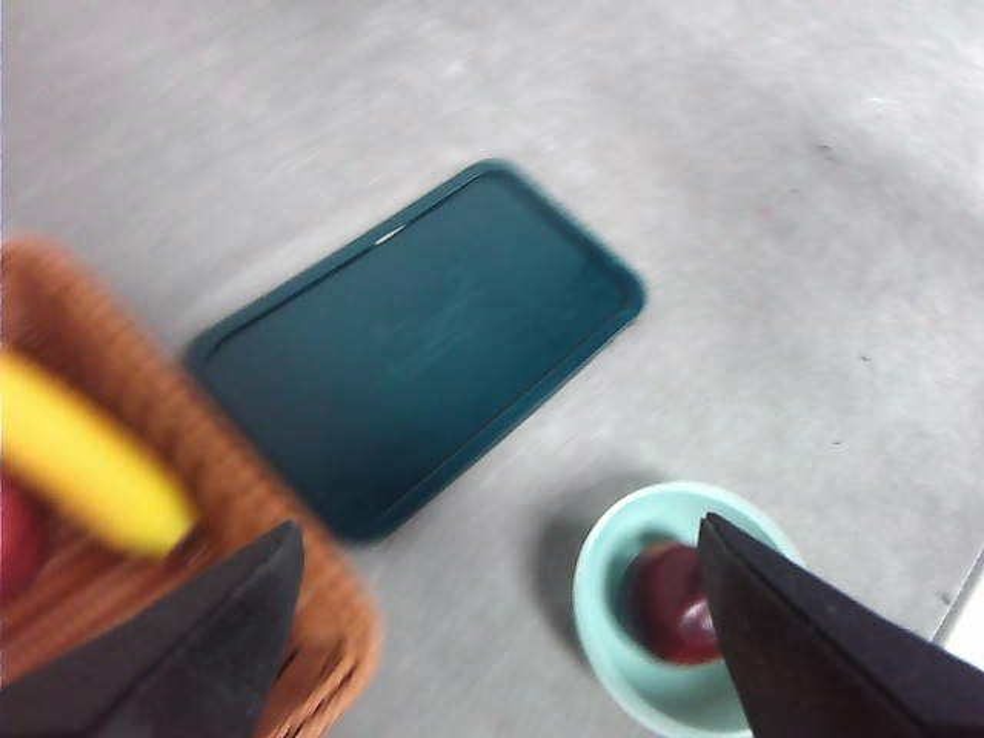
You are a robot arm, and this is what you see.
Question: Discarding the one that sits lower in the picture, which of the plum or the banana is kept?
Answer: the banana

Question: Which side edge, left or right, would the plum leave the frame through if it took the longest horizontal path out?
Answer: left

Question: If I drag the banana straight away from the plum, which way does it move in the image, right or left?
Answer: left

Question: A puck slides from the banana horizontally toward the left border of the image. Will it go over the image's central vertical line?
Answer: no

